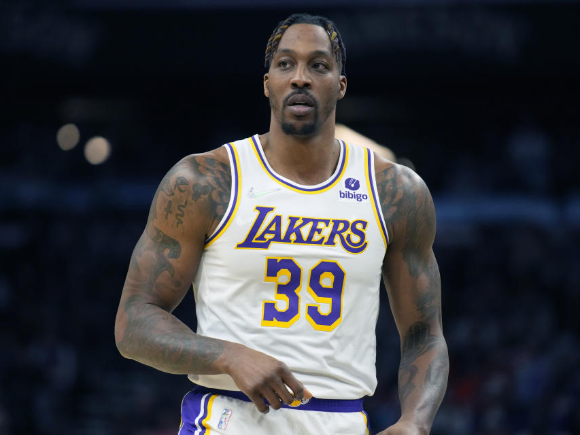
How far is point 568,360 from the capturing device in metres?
24.9

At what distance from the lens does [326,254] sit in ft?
24.8

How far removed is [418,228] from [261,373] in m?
1.84

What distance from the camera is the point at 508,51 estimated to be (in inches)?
1018

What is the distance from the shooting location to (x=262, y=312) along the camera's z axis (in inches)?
294

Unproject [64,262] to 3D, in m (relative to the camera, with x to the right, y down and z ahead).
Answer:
(-3.91, 0.78, 32.38)

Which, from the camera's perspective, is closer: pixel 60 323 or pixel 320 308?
pixel 320 308

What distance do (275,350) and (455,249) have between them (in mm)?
23875

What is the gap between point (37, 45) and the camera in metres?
26.7

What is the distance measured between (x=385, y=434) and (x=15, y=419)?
2024cm

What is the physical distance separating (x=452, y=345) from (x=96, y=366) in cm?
661

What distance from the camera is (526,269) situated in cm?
2843

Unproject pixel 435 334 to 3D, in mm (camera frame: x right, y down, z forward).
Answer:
(636, 510, 8169)

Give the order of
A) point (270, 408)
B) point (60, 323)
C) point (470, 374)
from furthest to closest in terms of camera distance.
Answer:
point (60, 323)
point (470, 374)
point (270, 408)

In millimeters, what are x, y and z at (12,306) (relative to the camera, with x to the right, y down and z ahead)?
(-4714, 1508, 31686)

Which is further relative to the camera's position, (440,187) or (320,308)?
(440,187)

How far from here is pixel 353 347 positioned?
25.0ft

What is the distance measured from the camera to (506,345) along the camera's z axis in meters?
25.5

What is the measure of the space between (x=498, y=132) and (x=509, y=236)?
2.90 metres

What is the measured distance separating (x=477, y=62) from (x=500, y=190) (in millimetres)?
4177

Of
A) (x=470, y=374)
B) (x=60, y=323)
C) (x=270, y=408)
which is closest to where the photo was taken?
(x=270, y=408)

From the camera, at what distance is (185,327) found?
729 cm
